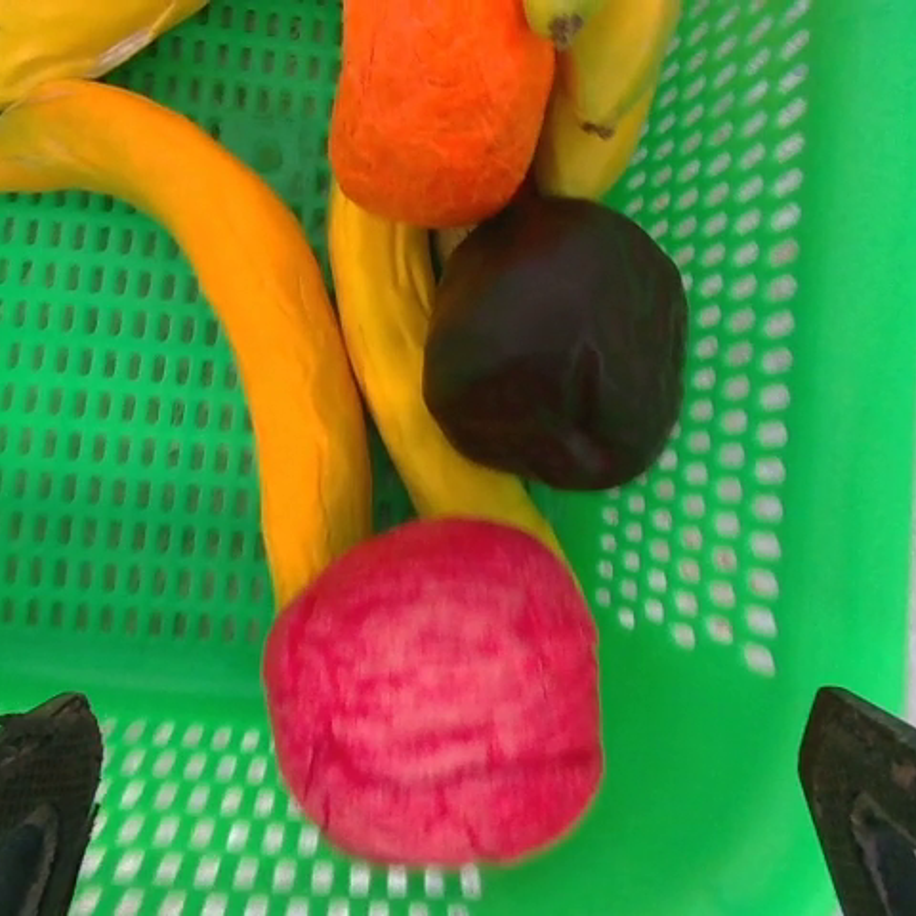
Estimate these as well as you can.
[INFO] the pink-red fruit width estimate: 6 centimetres.
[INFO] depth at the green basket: 20 centimetres.
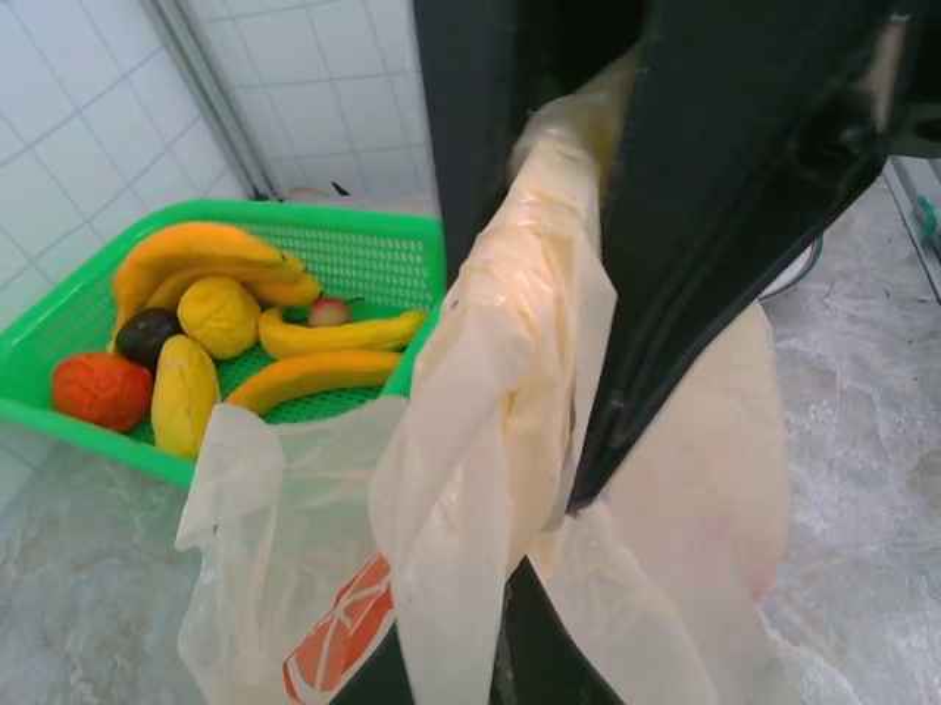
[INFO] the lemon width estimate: 7 centimetres.
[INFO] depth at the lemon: 50 centimetres.
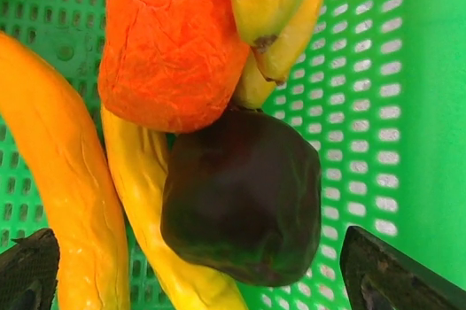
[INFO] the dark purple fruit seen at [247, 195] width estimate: 5 centimetres.
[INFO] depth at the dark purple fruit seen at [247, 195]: 11 centimetres.
